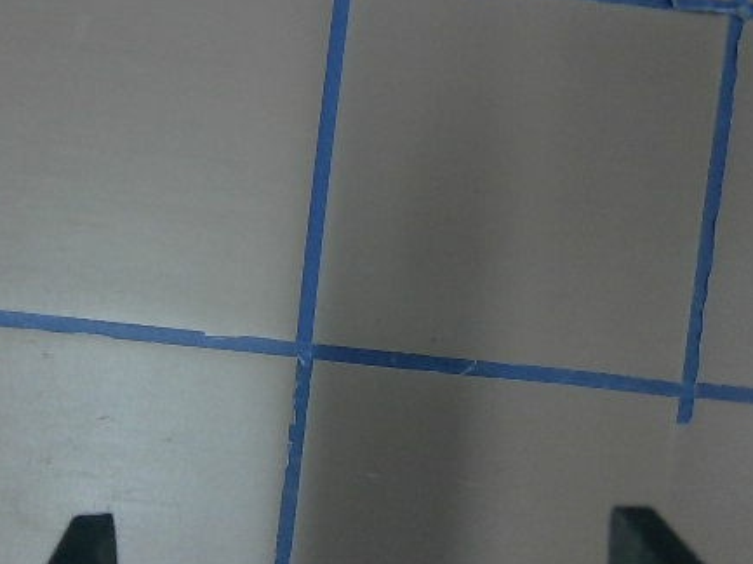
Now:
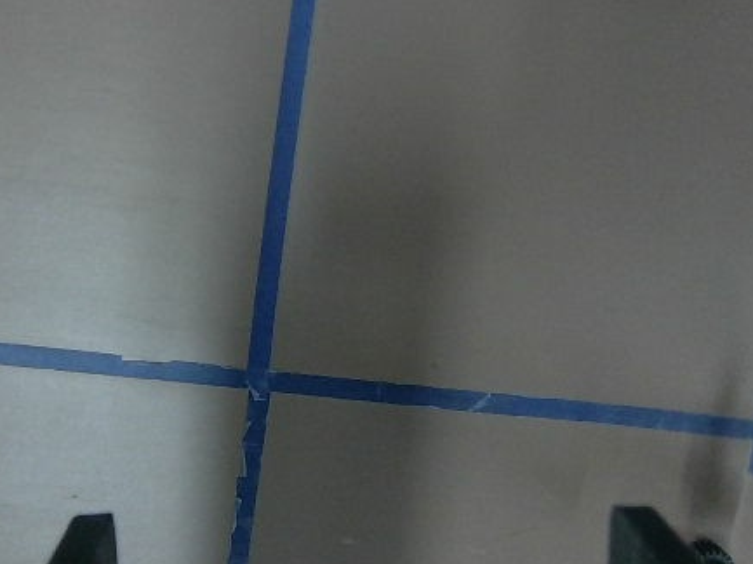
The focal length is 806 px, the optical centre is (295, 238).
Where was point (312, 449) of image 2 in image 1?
[344, 403]
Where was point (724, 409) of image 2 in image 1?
[654, 374]
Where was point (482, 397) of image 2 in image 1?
[470, 364]
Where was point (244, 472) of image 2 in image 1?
[294, 421]
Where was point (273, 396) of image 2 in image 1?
[315, 362]
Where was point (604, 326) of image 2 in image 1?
[559, 308]
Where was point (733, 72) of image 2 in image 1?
[642, 122]
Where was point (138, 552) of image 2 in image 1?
[214, 483]
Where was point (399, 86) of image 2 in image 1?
[402, 135]
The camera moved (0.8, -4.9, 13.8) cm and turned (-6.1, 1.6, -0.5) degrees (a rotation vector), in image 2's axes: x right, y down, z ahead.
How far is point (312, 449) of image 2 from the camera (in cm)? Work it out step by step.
In image 1: (344, 403)
Lens distortion: small
Corrected for the turn = (344, 403) rotated by (6.1, -1.6, 0.5) degrees = (320, 315)
Shift in y = 315 - 449 = -134 px
Pixels from centre = 315 - 238 = 77 px
Depth = (focal length × move down - pixels from centre × move ahead) / shift = (806 × (-4.9) - 77 × 13.8) / (-134) = (-3949.4 - 1062.6) / (-134) = -5012 / (-134) = 37.4 cm
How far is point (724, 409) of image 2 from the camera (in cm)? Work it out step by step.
In image 1: (654, 374)
Lens distortion: small
Corrected for the turn = (654, 374) rotated by (6.1, -1.6, 0.5) degrees = (622, 289)
Shift in y = 289 - 409 = -120 px
Pixels from centre = 289 - 238 = 51 px
Depth = (focal length × move down - pixels from centre × move ahead) / shift = (806 × (-4.9) - 51 × 13.8) / (-120) = (-3949.4 - 703.8) / (-120) = -4653.2 / (-120) = 38.8 cm
